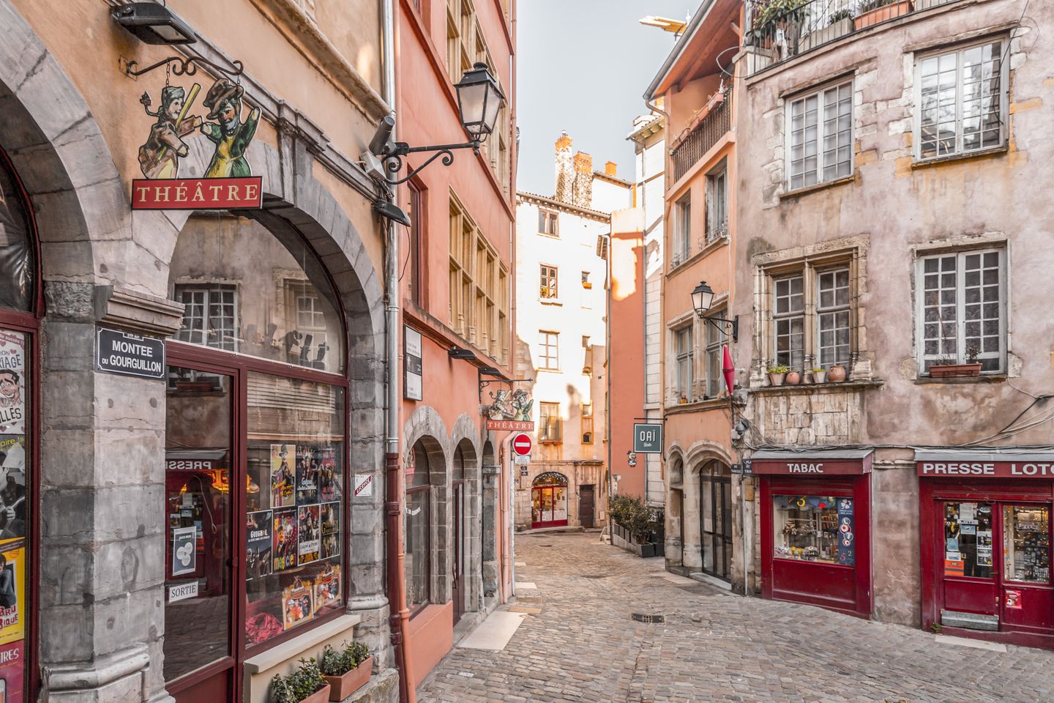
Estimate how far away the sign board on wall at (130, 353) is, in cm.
385.4
